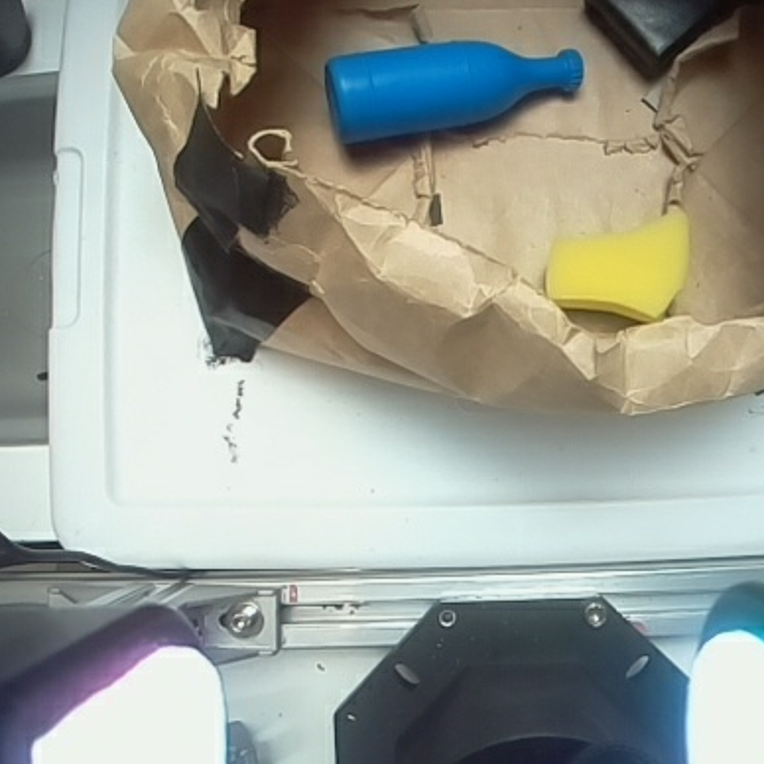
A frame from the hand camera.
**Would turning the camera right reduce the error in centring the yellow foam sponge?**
yes

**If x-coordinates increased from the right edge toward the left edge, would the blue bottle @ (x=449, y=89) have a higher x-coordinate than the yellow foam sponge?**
yes

